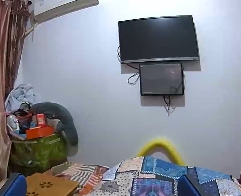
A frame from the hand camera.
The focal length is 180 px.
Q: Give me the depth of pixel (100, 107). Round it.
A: Close to 6 feet.
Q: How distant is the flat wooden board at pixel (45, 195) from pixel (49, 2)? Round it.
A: It's about 7 feet.
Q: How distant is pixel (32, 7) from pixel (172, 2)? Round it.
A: approx 6 feet
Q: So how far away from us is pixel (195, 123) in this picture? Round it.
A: Pixel (195, 123) sits about 5 feet away.
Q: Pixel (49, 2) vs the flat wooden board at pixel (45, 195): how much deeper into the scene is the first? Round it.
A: Something like 4 feet.
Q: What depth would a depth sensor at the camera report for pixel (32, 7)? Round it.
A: That's 7 feet.
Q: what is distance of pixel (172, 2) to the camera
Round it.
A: I'd estimate 5 feet.
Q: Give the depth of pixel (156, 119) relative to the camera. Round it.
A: Estimated at 5 feet.
